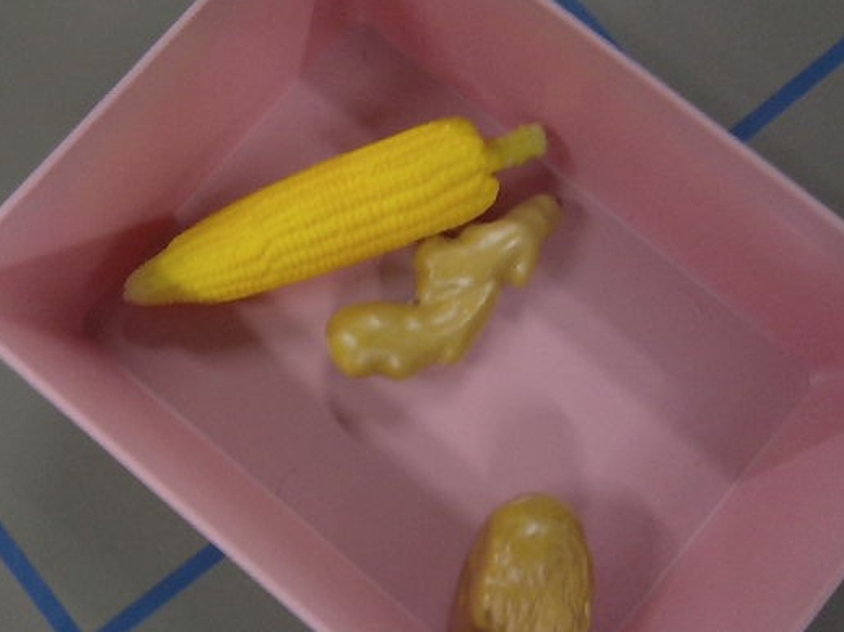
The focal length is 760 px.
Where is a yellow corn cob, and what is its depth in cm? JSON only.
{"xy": [420, 182], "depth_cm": 33.7}
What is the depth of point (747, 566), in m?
0.31
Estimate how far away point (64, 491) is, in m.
0.37
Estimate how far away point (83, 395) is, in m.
0.29
